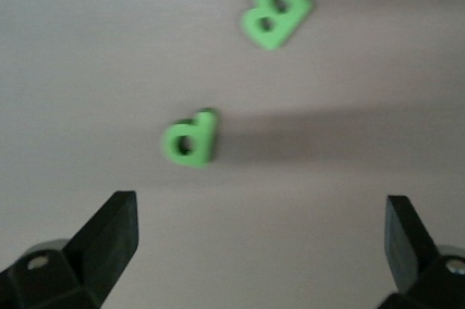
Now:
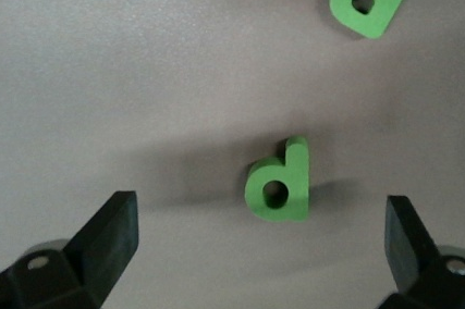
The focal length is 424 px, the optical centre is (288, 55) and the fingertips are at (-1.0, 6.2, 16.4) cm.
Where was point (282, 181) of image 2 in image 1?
[192, 136]
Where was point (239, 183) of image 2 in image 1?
[160, 132]
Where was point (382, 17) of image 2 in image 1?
[278, 37]
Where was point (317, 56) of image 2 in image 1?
[229, 54]
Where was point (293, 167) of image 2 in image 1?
[202, 127]
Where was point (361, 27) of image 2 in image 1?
[261, 41]
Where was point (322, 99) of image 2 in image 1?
[230, 85]
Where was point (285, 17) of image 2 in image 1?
[210, 24]
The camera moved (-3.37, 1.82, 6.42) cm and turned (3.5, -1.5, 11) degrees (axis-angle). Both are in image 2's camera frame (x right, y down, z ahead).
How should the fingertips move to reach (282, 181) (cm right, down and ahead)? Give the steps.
Same point in image 1: (192, 136)
Lens distortion: small
With the camera's turn undone = (192, 136) rotated by (-3.5, 1.5, -11) degrees = (222, 179)
Parallax in x = 222 - 282 = -60 px
Pixels from centre = 222 - 288 = -66 px
Depth = (focal length * move right - pixels from centre * move ahead) / parallax = (424 * (-3.37) - (-66) * 6.42) / (-60) = (-1428.88 - (-423.72)) / (-60) = -1005.16 / (-60) = 16.8 cm
Right of the camera = (x - centre x) * depth / focal length = (282 - 288) * 16.8 / 424 = -0.2 cm
Down from the camera = (y - centre y) * depth / focal length = (181 - 55) * 16.8 / 424 = 5.0 cm
From the fingertips = (right, down, depth) - fingertips = (-0.2, 5.0, 16.8) - (-1.0, 6.2, 16.4) = (0.8, -1.2, 0.4) cm
Between the fingers? maybe
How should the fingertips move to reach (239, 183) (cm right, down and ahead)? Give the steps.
Same point in image 1: (160, 132)
Lens distortion: small
With the camera's turn undone = (160, 132) rotated by (-3.5, 1.5, -11) degrees = (190, 181)
Parallax in x = 190 - 239 = -49 px
Pixels from centre = 190 - 288 = -98 px
Depth = (focal length * move right - pixels from centre * move ahead) / parallax = (424 * (-3.37) - (-98) * 6.42) / (-49) = (-1428.88 - (-629.16)) / (-49) = -799.72 / (-49) = 16.3 cm
Right of the camera = (x - centre x) * depth / focal length = (239 - 288) * 16.3 / 424 = -1.9 cm
Down from the camera = (y - centre y) * depth / focal length = (183 - 55) * 16.3 / 424 = 4.9 cm
From the fingertips = (right, down, depth) - fingertips = (-1.9, 4.9, 16.3) - (-1.0, 6.2, 16.4) = (-0.9, -1.3, -0.1) cm
Between the fingers? maybe
